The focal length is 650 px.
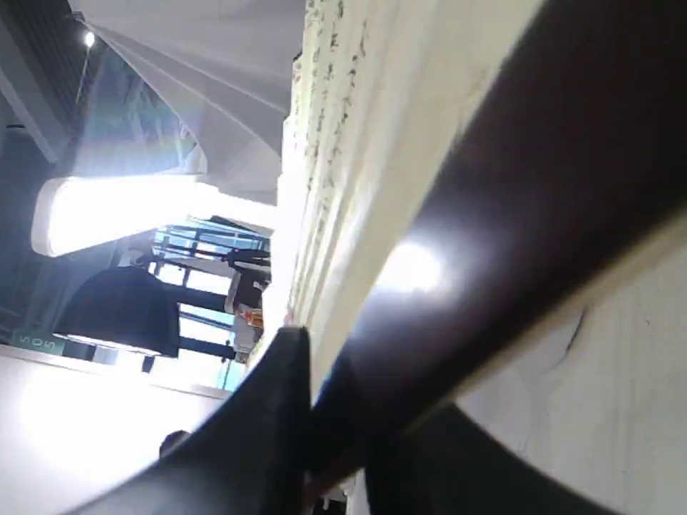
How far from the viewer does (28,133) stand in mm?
4677

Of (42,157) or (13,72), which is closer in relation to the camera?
(13,72)

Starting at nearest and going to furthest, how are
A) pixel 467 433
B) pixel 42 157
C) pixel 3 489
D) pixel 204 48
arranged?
1. pixel 467 433
2. pixel 204 48
3. pixel 3 489
4. pixel 42 157

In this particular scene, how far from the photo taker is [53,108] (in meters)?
4.67

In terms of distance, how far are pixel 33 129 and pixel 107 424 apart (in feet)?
7.00

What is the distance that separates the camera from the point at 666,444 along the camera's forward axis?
0.38 meters

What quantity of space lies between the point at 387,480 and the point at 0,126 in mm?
5033

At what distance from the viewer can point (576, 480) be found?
1.537 feet

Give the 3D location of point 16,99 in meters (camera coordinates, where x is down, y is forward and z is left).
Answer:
(-1.021, 4.133, 2.103)

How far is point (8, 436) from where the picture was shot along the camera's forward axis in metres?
3.64

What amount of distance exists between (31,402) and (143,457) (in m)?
0.70

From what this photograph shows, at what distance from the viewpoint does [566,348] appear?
0.52 metres

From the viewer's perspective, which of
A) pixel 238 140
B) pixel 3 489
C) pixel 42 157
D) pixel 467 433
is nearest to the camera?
pixel 467 433

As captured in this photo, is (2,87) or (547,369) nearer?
(547,369)

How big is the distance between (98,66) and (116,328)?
2.55 metres

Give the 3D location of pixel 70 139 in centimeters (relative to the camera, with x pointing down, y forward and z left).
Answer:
(-93.6, 511.1, 216.9)

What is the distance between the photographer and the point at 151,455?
374.9 centimetres

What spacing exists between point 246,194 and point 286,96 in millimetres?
857

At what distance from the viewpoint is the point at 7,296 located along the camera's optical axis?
15.403 feet

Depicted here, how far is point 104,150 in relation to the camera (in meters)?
5.55

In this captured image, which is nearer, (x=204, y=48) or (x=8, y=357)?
(x=204, y=48)

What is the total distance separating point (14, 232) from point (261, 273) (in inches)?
95.68

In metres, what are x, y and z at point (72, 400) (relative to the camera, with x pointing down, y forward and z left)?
(0.821, 3.794, 1.557)
